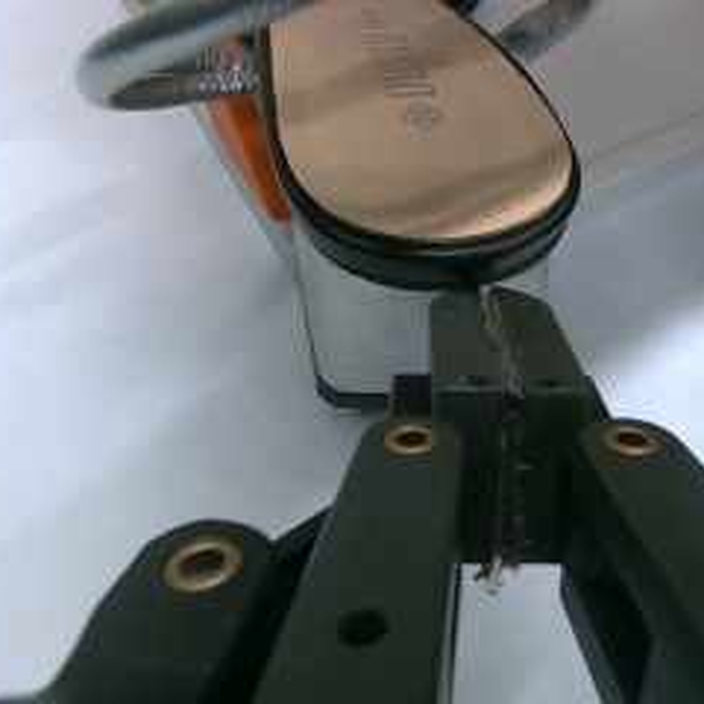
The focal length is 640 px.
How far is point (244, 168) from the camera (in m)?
0.162
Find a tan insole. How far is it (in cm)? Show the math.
Location: (423, 139)
Opposite edges: (280, 121), (555, 121)
Span in the image = 555 - 280 = 275 px
Real span ≈ 4.7 cm
Depth = focal length · real span / span in the image = 640 · 4.7 / 275 = 10.9 cm
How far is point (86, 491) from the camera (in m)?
0.137
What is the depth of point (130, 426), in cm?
14.5
